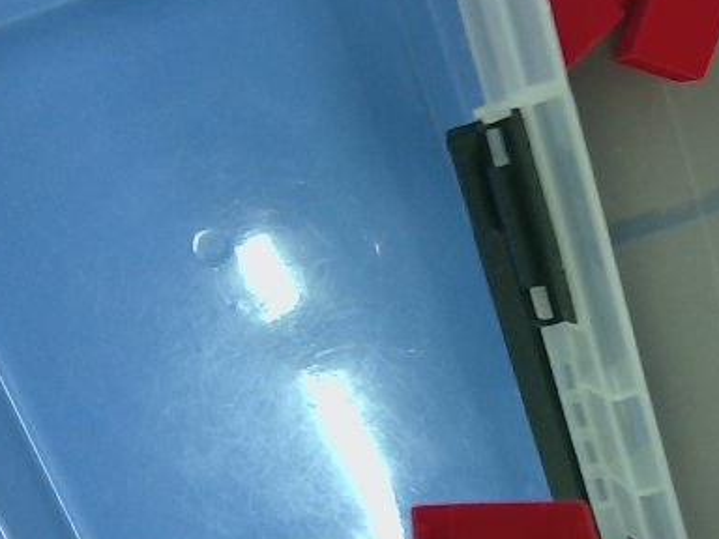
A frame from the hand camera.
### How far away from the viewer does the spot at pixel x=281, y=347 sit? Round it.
39cm

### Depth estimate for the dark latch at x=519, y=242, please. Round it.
24cm

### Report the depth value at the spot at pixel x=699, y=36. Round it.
34cm

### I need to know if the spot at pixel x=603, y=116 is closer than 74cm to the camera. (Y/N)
Y

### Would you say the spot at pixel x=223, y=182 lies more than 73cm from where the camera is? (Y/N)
N

